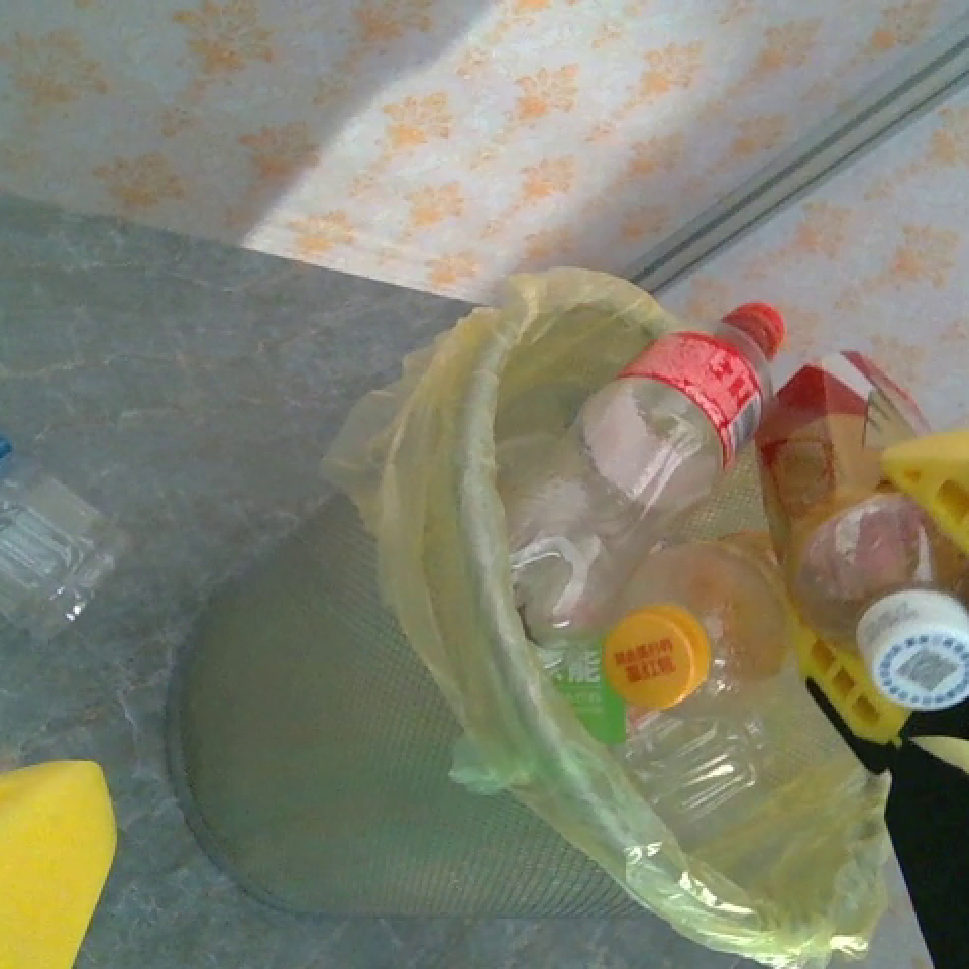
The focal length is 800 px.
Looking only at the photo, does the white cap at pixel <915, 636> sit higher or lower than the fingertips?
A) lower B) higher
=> B) higher
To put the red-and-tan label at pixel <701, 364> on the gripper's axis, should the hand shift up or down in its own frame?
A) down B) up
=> A) down
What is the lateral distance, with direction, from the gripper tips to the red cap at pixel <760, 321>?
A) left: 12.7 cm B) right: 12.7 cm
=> B) right: 12.7 cm
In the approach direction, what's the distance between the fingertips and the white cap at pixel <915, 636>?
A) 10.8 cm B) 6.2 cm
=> A) 10.8 cm
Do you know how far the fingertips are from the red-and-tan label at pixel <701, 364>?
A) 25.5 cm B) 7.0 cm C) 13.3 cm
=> A) 25.5 cm
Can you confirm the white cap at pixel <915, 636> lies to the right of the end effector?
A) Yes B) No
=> A) Yes
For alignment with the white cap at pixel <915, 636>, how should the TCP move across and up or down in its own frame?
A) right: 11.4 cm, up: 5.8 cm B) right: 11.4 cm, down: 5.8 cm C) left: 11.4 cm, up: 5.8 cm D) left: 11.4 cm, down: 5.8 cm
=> B) right: 11.4 cm, down: 5.8 cm
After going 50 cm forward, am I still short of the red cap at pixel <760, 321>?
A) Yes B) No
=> B) No
